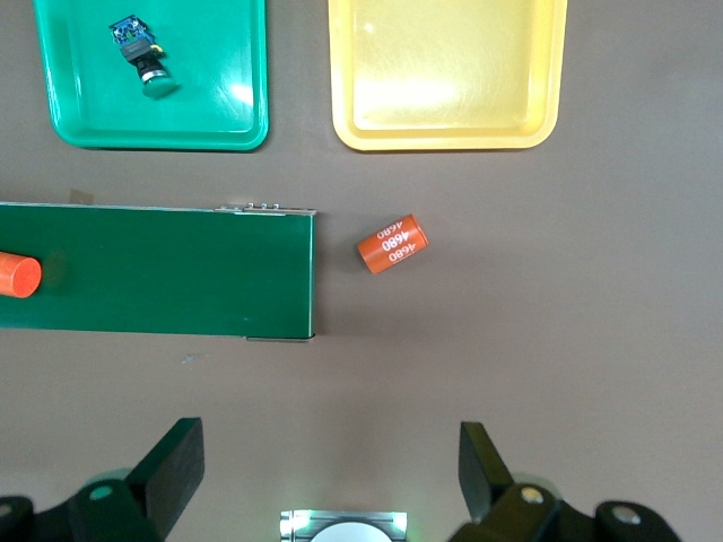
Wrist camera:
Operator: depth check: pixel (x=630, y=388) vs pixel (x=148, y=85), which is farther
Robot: pixel (x=630, y=388)
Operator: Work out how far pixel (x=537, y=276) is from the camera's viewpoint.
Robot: 58.9 centimeters
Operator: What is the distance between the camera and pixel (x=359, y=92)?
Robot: 52.6 centimeters
